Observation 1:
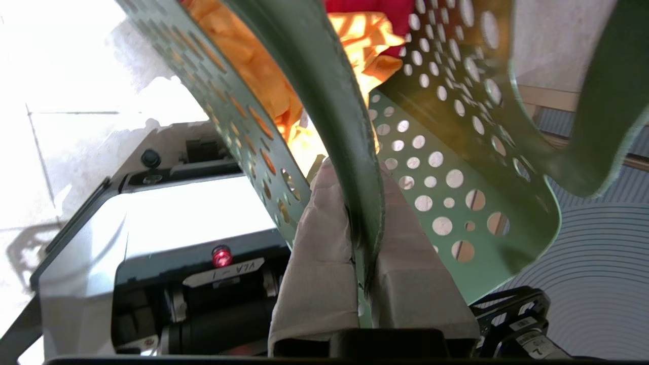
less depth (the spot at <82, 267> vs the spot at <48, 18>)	the spot at <82, 267>
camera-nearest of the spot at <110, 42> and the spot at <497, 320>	the spot at <497, 320>
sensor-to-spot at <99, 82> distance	0.567 meters
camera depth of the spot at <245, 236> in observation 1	0.494 meters
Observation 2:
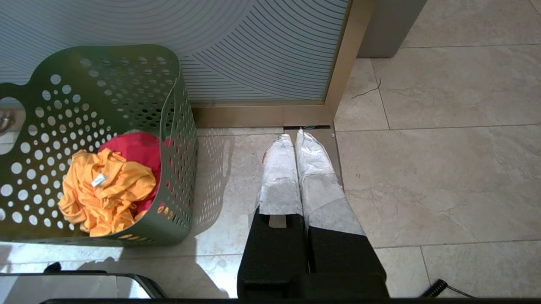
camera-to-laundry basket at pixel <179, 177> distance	0.537 meters
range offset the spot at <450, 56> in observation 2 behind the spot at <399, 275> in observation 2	0.276 meters
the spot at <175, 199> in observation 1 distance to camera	0.431 meters
